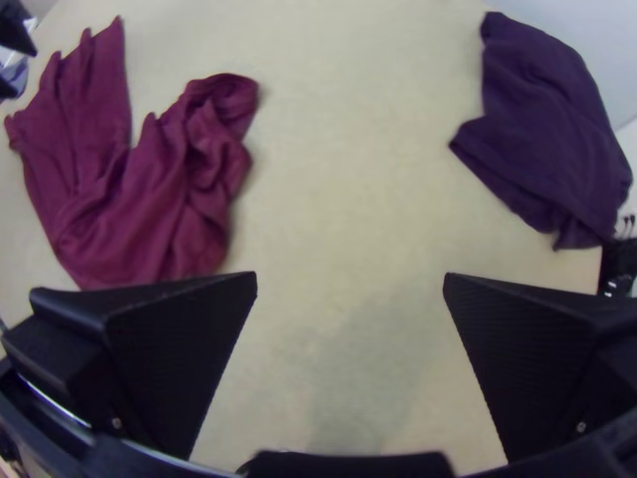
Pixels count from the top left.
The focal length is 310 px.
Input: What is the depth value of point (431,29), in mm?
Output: 309 millimetres
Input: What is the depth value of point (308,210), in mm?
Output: 275 millimetres
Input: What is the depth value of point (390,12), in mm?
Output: 314 millimetres
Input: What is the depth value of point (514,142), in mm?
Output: 248 millimetres
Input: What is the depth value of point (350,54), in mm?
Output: 301 millimetres
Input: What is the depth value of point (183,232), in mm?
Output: 232 millimetres
